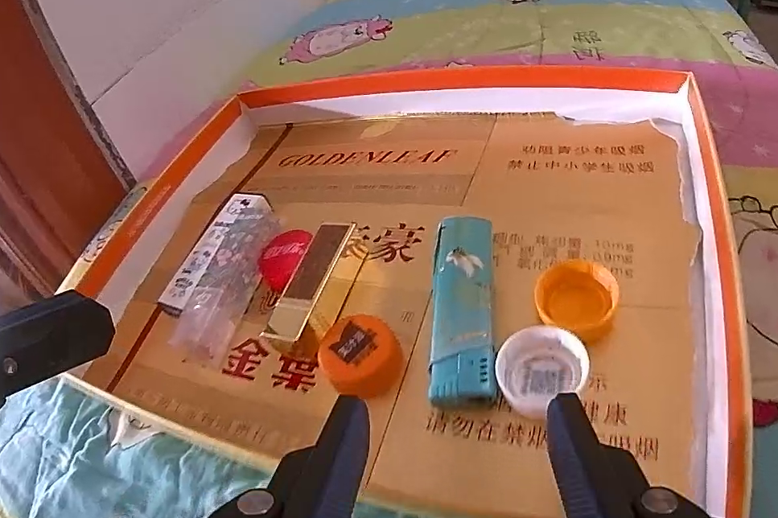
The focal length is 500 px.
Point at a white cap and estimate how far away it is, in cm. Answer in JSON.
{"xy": [540, 364], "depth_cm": 16.1}
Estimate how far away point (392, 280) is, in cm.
20.7
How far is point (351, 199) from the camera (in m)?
0.25
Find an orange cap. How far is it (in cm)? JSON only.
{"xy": [361, 357], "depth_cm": 17.0}
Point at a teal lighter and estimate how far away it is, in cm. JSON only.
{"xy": [464, 241], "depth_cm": 19.6}
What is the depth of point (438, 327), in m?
0.17
